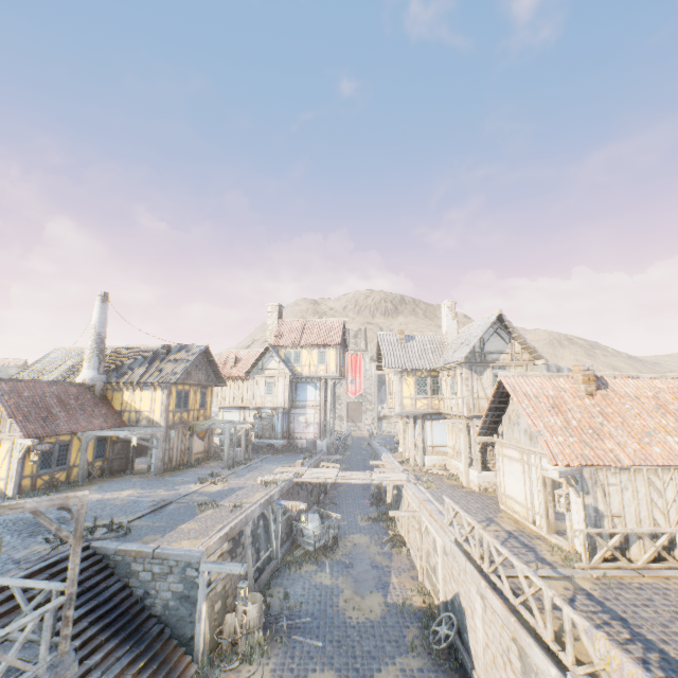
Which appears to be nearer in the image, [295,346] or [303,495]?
[303,495]

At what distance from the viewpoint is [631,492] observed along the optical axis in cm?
1064

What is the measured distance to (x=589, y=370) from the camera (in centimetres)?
1334

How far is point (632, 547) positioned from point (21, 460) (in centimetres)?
2512

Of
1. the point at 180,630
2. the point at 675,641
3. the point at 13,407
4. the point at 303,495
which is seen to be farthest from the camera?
the point at 303,495

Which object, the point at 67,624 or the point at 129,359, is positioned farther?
the point at 129,359

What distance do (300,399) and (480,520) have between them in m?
21.1

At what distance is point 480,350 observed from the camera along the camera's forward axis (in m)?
19.9

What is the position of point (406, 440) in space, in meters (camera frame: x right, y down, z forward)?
(5.75, 8.65, 29.00)

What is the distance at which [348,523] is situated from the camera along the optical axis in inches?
885

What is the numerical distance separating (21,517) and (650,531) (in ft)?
75.0

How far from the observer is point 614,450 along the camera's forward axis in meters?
11.1

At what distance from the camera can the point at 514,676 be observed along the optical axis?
7.91 m

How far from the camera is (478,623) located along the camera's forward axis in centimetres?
989

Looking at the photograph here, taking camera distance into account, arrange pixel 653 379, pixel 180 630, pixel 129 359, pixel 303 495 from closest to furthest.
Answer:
pixel 180 630
pixel 653 379
pixel 303 495
pixel 129 359

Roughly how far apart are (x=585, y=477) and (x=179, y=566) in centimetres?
1331

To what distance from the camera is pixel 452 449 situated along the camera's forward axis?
74.5 feet

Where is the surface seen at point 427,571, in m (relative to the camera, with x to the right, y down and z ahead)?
(3.98, 10.47, 15.27)

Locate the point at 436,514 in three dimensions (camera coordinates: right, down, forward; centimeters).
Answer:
(415, 743, 1436)

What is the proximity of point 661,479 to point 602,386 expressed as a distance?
3.90 m

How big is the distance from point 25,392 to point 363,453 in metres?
30.6

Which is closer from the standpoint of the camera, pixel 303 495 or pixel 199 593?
pixel 199 593

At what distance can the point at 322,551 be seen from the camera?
57.4 feet
